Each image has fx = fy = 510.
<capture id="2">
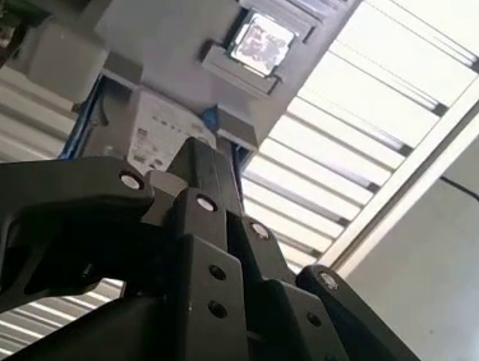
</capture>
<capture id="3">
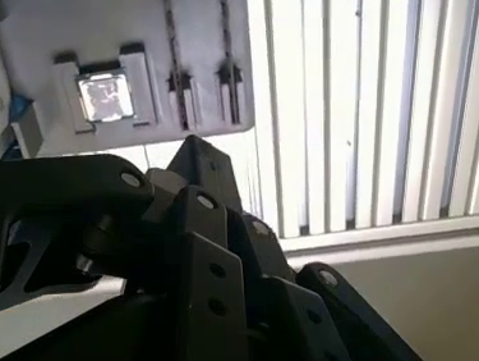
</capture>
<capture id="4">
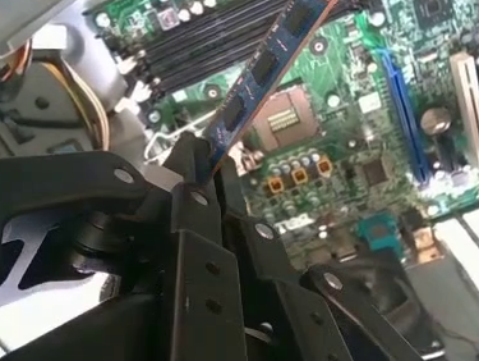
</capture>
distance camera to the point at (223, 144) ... 14.7 cm
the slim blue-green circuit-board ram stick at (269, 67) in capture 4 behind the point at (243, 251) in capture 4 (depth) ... 2.8 cm
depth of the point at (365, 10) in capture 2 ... 35.3 cm
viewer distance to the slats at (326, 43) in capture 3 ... 36.3 cm
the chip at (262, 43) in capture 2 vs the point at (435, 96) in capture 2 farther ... The point at (435, 96) in capture 2
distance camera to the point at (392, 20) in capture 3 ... 36.0 cm
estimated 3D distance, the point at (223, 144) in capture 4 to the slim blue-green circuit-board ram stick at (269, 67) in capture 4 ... 2.5 cm
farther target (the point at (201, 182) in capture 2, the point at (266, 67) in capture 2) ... The point at (266, 67) in capture 2
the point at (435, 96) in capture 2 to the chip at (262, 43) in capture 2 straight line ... 14.5 cm
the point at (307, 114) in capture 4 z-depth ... 35.5 cm
